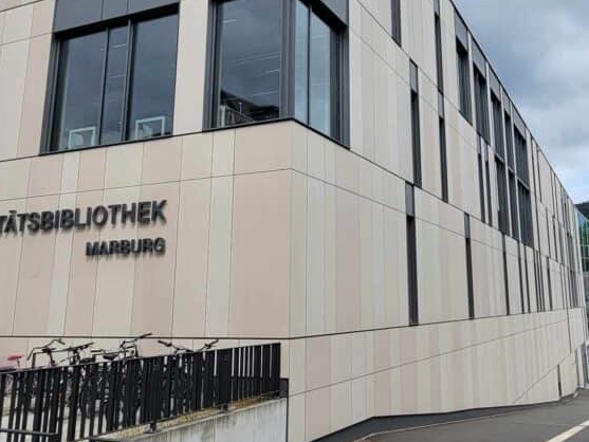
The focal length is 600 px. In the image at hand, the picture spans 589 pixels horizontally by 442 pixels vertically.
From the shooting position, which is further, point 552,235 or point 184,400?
point 552,235

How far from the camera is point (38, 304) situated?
13.4m

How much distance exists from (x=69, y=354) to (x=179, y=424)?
4.89 m

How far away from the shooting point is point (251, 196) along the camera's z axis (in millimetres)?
10940

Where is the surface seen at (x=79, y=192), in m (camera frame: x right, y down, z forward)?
(-4.45, -0.63, 13.18)

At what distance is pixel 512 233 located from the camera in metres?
29.2

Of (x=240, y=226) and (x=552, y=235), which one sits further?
(x=552, y=235)

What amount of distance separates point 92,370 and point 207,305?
3703 mm

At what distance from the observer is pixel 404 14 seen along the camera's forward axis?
17.1 m

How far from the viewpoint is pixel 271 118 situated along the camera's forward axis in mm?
10948

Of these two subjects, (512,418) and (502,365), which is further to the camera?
(502,365)

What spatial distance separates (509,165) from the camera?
30.8 metres

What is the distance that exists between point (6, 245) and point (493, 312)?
1758cm

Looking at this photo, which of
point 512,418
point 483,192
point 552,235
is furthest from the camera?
point 552,235

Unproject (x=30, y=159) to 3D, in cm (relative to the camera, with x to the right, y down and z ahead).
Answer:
(-584, -143, 1408)

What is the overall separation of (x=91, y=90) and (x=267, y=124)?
5.09 m

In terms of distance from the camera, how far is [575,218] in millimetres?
56832

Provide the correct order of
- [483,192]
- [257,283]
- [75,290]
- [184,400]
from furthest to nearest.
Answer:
[483,192], [75,290], [257,283], [184,400]

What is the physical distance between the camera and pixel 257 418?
941 centimetres

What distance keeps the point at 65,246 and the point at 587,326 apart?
56.0 metres

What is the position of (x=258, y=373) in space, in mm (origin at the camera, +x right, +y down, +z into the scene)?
(-529, 2377, 9872)

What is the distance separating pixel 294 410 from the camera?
10.4m

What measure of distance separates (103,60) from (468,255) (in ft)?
45.6
